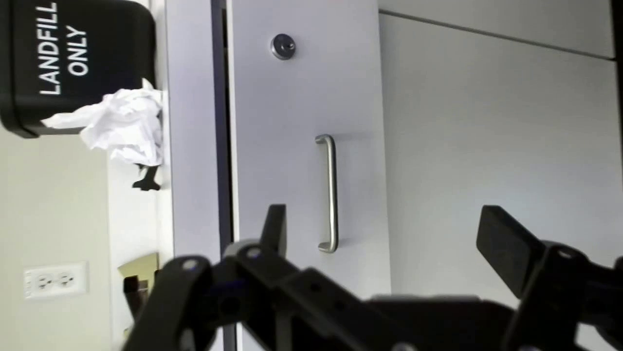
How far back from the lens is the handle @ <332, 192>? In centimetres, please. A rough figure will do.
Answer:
Maybe 30cm.
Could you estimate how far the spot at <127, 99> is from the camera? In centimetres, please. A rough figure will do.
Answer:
Around 38cm.
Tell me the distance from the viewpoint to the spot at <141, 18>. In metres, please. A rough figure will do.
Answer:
0.46m, roughly.
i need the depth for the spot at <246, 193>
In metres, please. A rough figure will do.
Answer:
The spot at <246, 193> sits about 0.31m away.
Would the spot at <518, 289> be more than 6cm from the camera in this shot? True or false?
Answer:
true
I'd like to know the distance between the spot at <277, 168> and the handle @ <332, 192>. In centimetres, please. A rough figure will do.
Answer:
It's about 5cm.
